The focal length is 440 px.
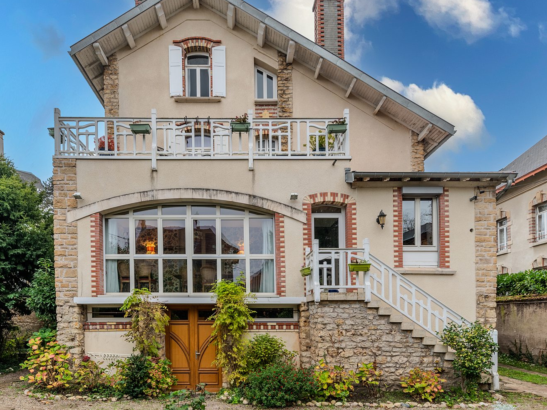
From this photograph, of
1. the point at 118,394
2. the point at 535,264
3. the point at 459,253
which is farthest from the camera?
the point at 535,264

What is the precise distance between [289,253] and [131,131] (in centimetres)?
445

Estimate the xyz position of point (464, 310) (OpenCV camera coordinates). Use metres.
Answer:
(4.26, 2.35, 9.75)

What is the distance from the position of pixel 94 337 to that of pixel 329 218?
5772 millimetres

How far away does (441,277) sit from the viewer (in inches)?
386

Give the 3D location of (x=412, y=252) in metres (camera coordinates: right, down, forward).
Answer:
(3.17, 1.08, 9.99)

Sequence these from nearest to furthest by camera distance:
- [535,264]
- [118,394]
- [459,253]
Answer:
[118,394]
[459,253]
[535,264]

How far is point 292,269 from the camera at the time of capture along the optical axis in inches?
372

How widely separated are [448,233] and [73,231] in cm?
826

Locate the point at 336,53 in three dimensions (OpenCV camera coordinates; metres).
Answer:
(1.88, -4.56, 13.18)

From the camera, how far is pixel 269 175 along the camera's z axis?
9653 millimetres

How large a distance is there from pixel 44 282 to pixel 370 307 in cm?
720

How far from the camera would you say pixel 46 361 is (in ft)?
28.5

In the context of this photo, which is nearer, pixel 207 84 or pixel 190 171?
pixel 190 171

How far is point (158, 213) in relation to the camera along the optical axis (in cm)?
959

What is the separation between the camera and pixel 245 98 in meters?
11.3

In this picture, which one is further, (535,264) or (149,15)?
(535,264)

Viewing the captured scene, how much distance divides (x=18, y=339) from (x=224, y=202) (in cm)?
883

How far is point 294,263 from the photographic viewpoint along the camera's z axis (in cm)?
947

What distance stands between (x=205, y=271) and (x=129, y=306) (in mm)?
1719

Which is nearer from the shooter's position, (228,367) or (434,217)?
(228,367)

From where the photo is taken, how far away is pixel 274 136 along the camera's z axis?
11.1 m

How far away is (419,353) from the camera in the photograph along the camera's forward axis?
8.31 meters
